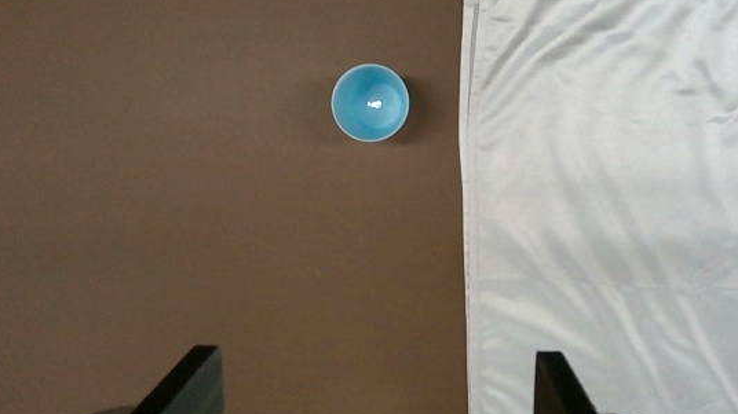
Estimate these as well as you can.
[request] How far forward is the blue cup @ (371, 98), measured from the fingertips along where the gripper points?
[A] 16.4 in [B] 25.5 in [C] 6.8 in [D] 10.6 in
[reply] A
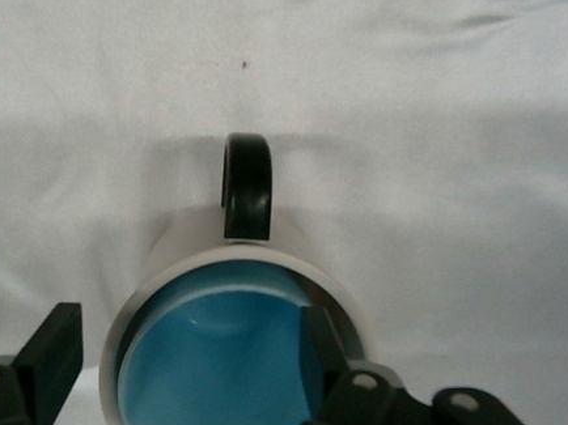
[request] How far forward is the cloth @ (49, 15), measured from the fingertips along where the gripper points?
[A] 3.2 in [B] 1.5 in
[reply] A
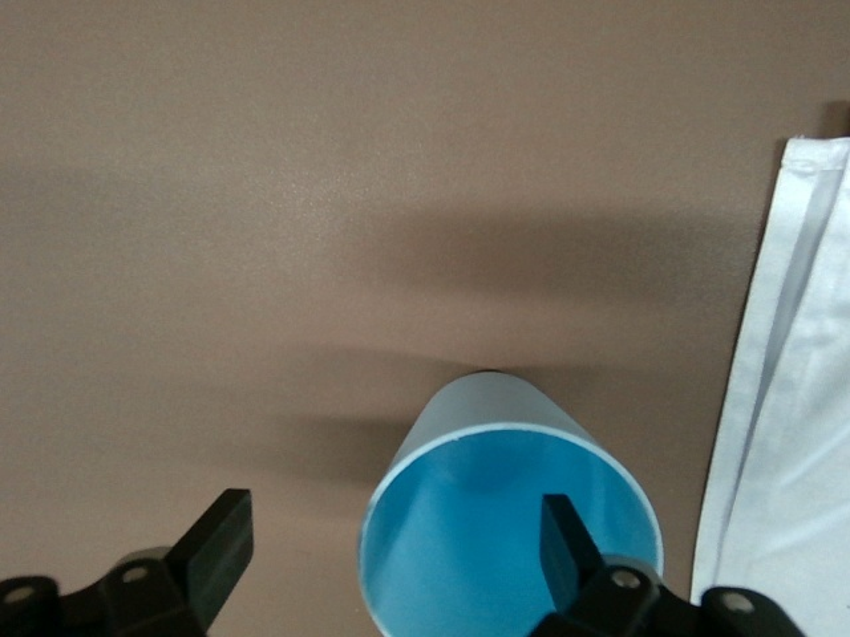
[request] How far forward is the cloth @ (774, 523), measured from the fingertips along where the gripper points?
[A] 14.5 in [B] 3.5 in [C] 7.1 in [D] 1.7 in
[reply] D
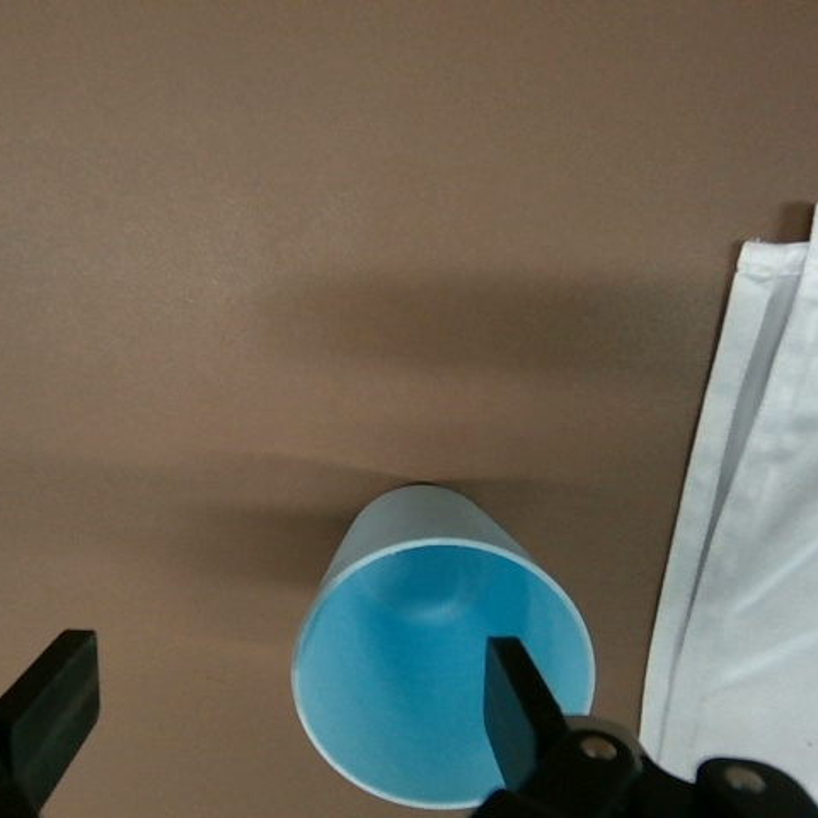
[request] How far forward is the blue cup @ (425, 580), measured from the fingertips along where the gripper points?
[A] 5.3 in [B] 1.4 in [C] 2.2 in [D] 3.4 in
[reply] D
